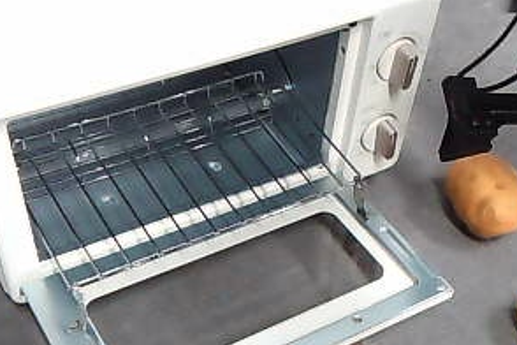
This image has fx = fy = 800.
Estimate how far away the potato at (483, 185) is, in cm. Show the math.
Physical size: about 7.7 cm
Edge pixels: (473, 155), (500, 235)
Size in the image = sqrt((500 - 473)^2 + (235 - 155)^2) = 84 px
Depth = focal length * physical size / size in the image = 800 * 7.7 / 84 = 73.3 cm
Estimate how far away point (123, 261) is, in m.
0.62
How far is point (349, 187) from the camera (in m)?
0.69
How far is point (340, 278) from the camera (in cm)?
67.9
